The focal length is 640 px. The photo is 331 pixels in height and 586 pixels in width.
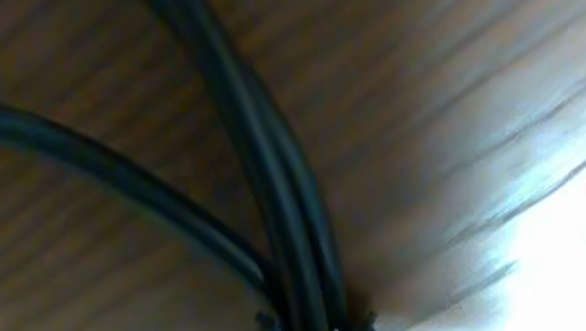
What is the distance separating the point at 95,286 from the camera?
0.098 metres

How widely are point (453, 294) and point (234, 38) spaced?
0.048 m

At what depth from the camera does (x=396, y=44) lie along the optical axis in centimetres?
8.3

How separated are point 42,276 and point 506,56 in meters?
0.075

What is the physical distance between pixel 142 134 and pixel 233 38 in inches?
0.75

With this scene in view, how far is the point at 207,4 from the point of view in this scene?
0.081m

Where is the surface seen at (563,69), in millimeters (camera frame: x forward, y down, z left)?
(82, -12, -35)

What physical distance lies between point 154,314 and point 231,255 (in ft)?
0.060

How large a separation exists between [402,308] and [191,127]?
4.1 cm

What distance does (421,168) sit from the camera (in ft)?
0.289

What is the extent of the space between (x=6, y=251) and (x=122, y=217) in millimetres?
20

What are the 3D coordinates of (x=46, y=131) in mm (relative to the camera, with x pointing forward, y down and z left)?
(88, -5, 34)

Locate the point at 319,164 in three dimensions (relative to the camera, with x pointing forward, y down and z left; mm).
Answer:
(89, 0, -4)

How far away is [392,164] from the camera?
88 millimetres

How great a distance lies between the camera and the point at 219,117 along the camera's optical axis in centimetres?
8.8

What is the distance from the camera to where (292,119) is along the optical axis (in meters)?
0.087

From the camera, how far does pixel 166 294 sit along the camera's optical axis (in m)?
0.098

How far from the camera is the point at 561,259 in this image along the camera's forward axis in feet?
0.296
